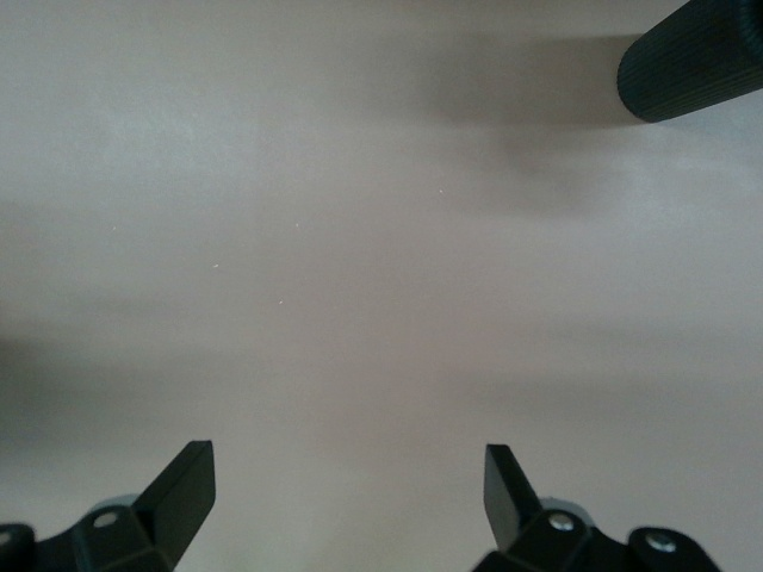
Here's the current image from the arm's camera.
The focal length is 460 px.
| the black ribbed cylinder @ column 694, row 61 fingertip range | 41.5 centimeters. |
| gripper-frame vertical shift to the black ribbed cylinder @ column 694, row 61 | 21.9 centimeters up. |
